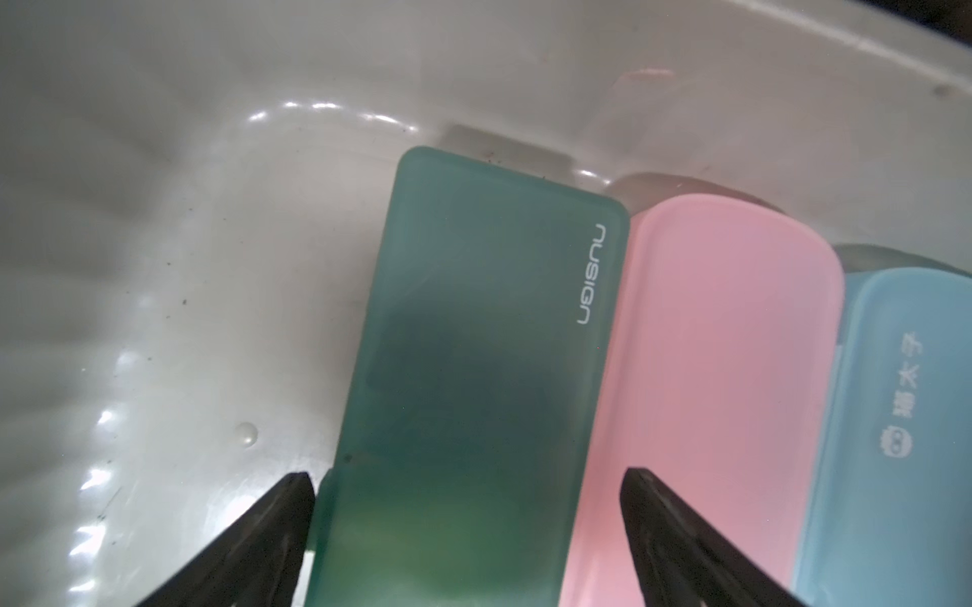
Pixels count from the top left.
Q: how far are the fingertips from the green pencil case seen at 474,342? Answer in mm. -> 40 mm
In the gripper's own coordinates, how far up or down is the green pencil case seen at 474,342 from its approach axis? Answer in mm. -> up: 36 mm
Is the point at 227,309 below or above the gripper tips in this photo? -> above
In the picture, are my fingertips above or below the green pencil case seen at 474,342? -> below
